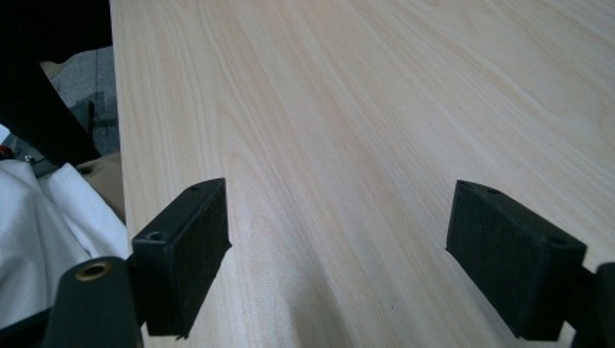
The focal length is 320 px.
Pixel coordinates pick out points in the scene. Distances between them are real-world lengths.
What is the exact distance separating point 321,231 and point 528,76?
14.6 centimetres

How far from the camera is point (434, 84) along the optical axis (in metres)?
0.18

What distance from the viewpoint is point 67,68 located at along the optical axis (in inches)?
59.71

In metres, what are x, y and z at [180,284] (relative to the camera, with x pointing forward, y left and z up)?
(0.069, 0.028, -0.024)

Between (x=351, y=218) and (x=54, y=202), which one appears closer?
(x=351, y=218)

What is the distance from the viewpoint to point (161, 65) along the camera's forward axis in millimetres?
242

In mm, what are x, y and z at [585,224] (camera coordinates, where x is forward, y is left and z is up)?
(132, -117, -21)

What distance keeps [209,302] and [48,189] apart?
248mm

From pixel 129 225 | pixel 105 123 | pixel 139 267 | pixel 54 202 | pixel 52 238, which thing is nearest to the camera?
pixel 139 267

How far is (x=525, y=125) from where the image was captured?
6.30 inches

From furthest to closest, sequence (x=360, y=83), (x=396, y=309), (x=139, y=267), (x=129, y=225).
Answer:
1. (x=360, y=83)
2. (x=129, y=225)
3. (x=396, y=309)
4. (x=139, y=267)

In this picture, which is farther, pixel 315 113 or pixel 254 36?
pixel 254 36

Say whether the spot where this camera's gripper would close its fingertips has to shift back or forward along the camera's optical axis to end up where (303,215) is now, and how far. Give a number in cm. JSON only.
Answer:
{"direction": "forward", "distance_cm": 4.5}

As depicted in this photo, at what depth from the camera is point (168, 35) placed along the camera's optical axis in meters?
0.26

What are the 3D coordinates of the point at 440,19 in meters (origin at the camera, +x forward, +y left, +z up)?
(0.212, -0.090, 0.105)

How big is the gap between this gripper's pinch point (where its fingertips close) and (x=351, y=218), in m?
0.04

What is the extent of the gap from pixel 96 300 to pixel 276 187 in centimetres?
11.6

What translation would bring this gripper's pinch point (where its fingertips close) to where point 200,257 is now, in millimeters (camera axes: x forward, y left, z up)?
(-33, 36, -15)

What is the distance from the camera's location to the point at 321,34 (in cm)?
22.7

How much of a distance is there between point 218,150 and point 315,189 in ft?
0.22

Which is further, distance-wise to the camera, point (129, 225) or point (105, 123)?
point (105, 123)

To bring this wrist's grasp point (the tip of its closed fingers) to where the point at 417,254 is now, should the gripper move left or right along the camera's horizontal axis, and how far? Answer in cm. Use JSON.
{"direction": "right", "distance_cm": 3.9}

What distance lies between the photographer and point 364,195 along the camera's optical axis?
6.16 inches

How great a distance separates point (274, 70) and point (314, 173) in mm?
89

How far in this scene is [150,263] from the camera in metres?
0.07

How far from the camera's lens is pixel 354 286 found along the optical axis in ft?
0.44

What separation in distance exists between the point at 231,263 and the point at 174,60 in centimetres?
17.3
